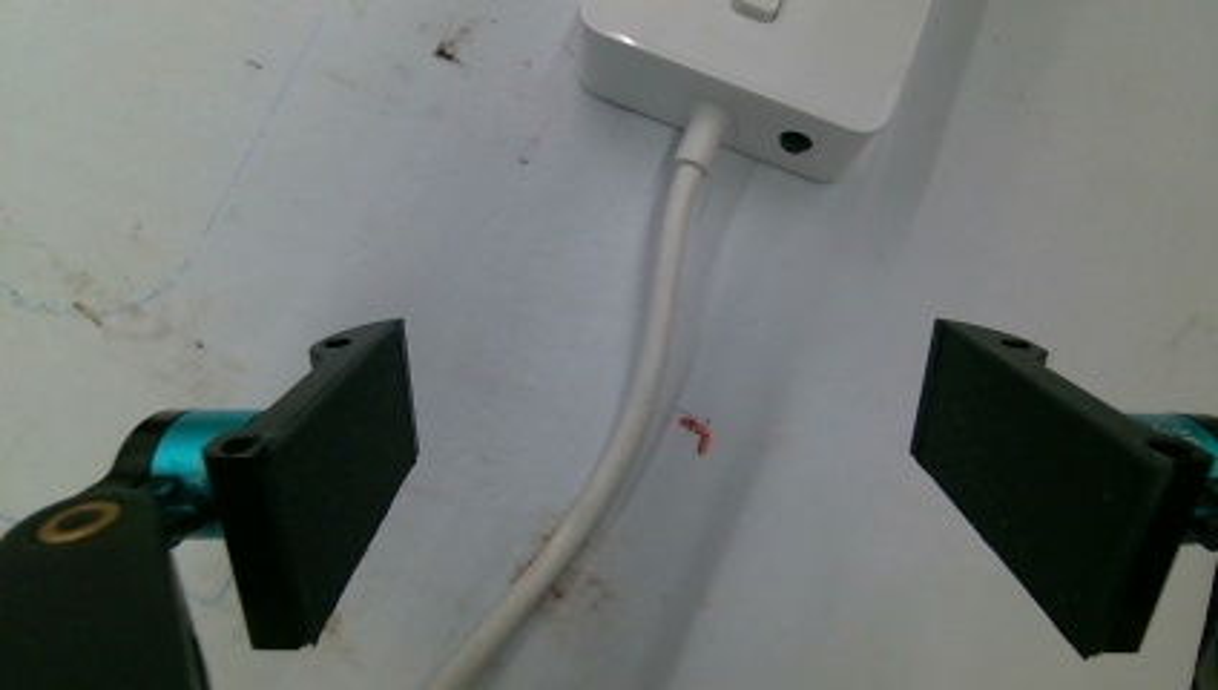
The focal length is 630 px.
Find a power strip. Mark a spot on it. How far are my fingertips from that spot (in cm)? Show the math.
Where the fingertips would meet: at (662, 386), depth ≈ 11.4 cm
Power strip: at (794, 61), depth ≈ 15.9 cm
Ahead = object depth − fingertip depth = 15.9 − 11.4 = 4.5 cm
Right of the fingertips ≈ 3.8 cm
Down from the fingertips ≈ -8.0 cm
Total distance = √(ahead² + right² + down²) = √(4.5² + 3.8² + (-8.0)²) = 9.9 cm
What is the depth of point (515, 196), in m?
0.18
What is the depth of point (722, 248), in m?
0.18
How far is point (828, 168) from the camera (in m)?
0.17
